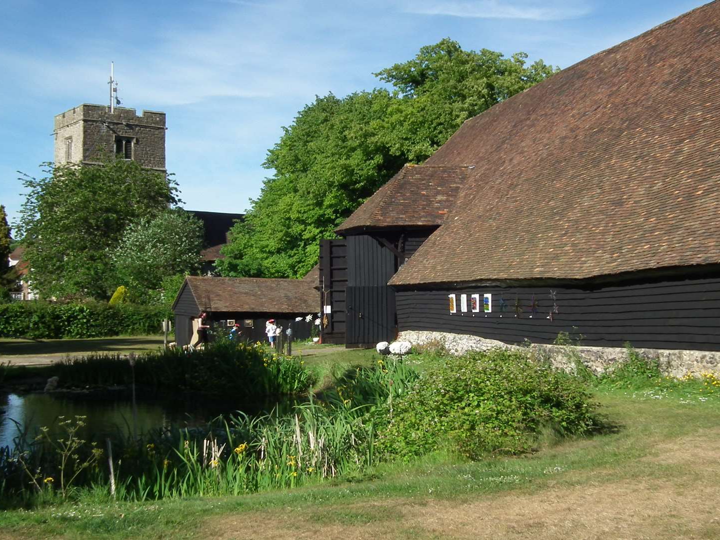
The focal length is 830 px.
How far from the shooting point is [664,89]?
18.9 m

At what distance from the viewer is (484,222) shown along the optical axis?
22.1m

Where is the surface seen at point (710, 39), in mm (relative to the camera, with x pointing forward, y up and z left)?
(18876, 5315, -8079)

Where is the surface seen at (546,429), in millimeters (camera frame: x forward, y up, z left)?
(10159, -1971, -2305)

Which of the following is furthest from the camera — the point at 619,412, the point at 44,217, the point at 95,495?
the point at 44,217

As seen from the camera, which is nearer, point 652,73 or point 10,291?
point 652,73

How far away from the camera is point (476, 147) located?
91.3 ft

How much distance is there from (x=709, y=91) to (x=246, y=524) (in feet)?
47.1

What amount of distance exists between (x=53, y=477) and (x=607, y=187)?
503 inches

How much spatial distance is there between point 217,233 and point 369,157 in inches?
1510

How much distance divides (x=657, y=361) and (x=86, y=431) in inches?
400

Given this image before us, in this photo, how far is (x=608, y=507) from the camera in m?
6.82

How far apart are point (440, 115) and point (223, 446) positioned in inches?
1002

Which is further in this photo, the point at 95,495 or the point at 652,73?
the point at 652,73

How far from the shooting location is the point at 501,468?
8.72 metres

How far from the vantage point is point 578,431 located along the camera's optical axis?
1038cm

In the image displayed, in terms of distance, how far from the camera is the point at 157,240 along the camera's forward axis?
5310 cm

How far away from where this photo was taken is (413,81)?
1483 inches

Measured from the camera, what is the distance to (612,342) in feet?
51.7

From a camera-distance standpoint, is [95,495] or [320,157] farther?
[320,157]

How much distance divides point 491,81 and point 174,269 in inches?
1064

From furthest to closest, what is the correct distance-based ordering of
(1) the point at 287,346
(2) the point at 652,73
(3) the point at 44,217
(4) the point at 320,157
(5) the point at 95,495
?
(3) the point at 44,217 > (4) the point at 320,157 > (1) the point at 287,346 > (2) the point at 652,73 > (5) the point at 95,495

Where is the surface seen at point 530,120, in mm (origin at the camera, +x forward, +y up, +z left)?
(25196, 4565, -5224)
